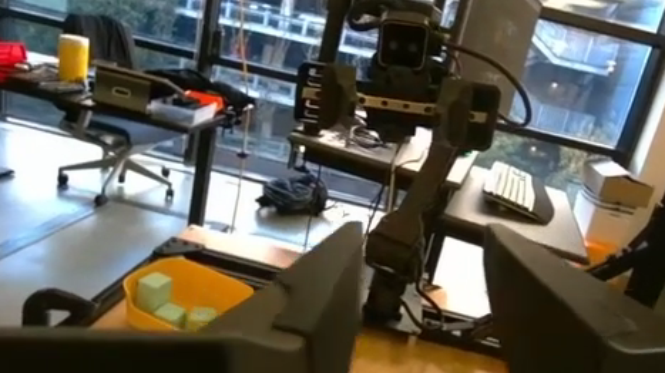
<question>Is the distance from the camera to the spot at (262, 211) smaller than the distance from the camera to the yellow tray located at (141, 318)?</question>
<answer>No.</answer>
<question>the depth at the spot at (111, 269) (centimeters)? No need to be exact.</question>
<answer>About 228 cm.</answer>
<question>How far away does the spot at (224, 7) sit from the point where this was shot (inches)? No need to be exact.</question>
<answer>About 134 in.</answer>
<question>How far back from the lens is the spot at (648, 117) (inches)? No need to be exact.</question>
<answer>About 113 in.</answer>
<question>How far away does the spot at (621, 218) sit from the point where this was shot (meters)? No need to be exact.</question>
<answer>About 2.73 m.</answer>
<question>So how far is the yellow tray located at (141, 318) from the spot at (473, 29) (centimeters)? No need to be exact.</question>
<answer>About 78 cm.</answer>
